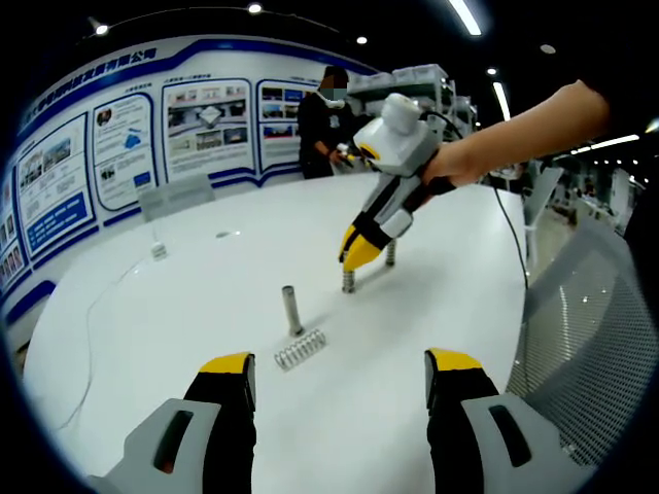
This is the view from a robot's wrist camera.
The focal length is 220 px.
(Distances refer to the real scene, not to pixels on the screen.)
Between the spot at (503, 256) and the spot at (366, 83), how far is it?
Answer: 112.1 inches
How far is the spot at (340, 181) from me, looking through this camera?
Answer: 46.8 inches
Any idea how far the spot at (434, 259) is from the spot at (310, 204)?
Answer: 18.7 inches
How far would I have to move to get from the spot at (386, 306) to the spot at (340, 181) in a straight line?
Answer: 41.0 inches
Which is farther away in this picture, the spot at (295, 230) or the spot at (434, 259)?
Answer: The spot at (295, 230)
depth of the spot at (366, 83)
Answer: 85.8 inches
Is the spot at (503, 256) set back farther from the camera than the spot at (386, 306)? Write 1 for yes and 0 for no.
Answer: 1
